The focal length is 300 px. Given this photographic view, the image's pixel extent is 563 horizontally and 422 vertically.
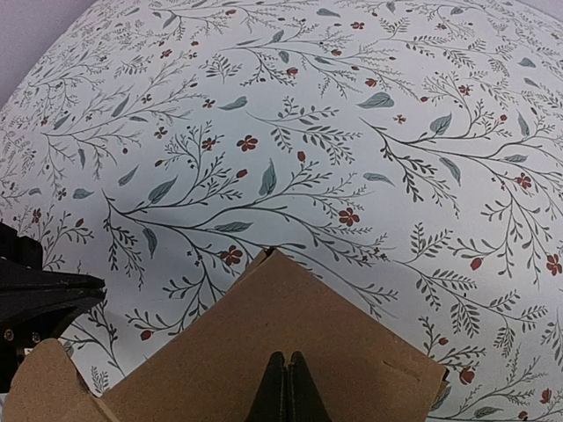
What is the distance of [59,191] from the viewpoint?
267 millimetres

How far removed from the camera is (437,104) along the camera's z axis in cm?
23.9

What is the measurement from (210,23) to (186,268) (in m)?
0.317

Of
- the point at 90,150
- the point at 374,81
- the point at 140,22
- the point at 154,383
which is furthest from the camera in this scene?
the point at 140,22

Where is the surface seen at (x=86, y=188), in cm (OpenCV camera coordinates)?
(-19.9, -2.1, 26.0)

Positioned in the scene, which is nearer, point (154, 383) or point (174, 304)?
point (154, 383)

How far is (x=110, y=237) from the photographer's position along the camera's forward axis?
0.234m

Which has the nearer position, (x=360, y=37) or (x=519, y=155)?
(x=519, y=155)

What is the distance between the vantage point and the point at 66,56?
394 millimetres

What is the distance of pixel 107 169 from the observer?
0.867ft

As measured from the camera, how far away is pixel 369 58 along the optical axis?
27.1 cm

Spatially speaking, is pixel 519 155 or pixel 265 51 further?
pixel 265 51

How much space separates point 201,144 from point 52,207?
0.614 ft

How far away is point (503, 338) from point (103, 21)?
71.7 centimetres

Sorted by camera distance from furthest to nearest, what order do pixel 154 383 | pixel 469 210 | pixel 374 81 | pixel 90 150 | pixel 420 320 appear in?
pixel 90 150, pixel 374 81, pixel 469 210, pixel 420 320, pixel 154 383

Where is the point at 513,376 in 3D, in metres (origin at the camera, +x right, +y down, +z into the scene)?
(0.165, 0.120, 0.147)

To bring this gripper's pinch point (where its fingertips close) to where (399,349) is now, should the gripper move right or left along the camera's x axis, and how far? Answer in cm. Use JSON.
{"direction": "right", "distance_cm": 4.8}

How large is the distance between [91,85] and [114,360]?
0.347m

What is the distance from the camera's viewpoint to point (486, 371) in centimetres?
15.3

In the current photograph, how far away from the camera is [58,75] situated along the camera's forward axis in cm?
37.2

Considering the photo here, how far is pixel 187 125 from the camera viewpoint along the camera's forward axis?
0.878ft

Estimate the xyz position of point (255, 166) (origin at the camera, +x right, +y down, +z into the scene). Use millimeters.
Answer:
(-22, -34, 239)

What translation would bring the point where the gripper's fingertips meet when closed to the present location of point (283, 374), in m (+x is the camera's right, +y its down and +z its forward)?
(-0.001, -0.006, -0.016)

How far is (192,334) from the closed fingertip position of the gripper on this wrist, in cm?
4.0

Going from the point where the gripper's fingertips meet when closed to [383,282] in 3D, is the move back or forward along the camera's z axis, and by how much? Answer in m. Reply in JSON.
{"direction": "forward", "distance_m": 0.097}

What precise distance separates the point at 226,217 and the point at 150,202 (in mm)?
73

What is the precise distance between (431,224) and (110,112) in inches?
13.66
